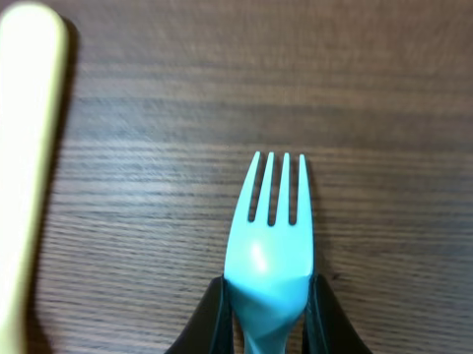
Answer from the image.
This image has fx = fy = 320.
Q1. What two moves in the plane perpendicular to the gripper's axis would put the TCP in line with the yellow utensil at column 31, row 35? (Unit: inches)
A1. You'd move 3.3 inches left and 2.7 inches up.

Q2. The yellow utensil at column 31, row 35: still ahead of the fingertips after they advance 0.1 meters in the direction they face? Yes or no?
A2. No.

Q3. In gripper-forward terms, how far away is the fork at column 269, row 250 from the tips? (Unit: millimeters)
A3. Roughly 9 millimeters ahead of the tips.

